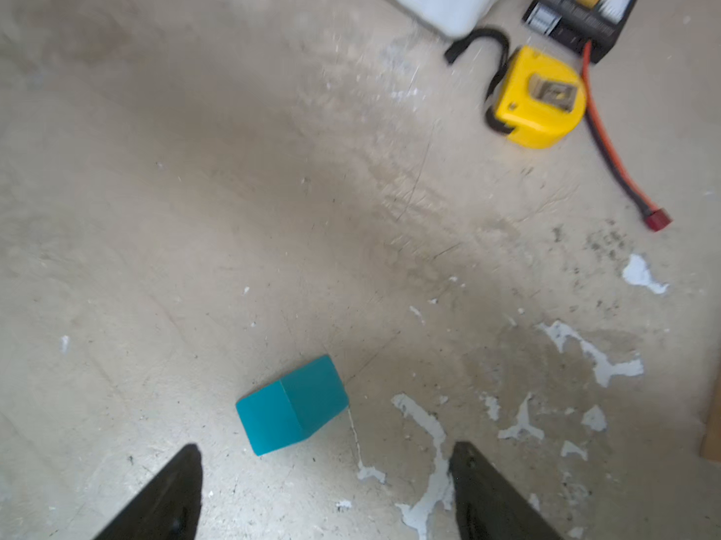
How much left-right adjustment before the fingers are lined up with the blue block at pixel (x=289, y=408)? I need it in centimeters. 1.6 centimeters left
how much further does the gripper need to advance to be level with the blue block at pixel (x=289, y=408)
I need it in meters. 0.055 meters
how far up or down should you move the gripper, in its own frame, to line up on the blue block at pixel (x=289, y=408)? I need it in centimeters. 4.0 centimeters down
